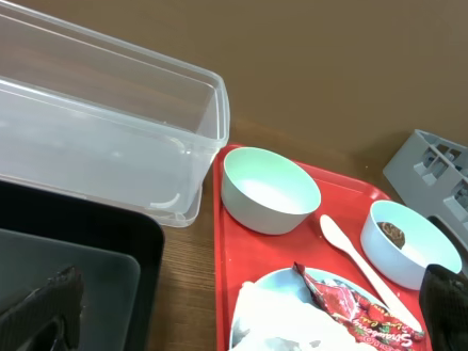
Should the arm shift up or down, in the image from its camera, to be aimed at the red snack wrapper at (376, 329)?
Down
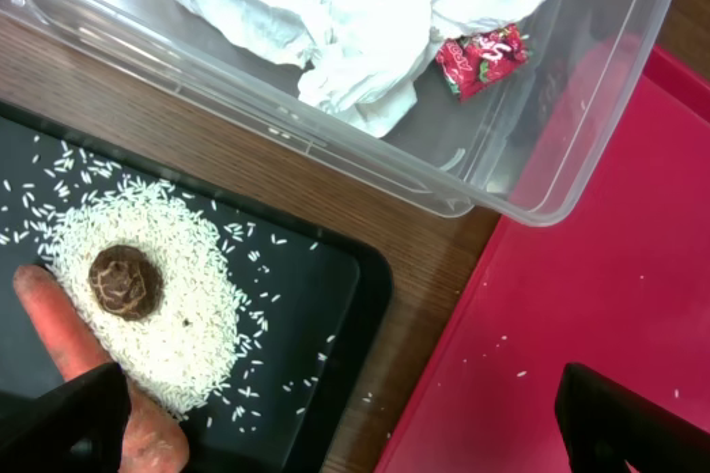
Should the arm shift up or down, in the image from its camera, to be aimed at the carrot at (153, 441)?
Down
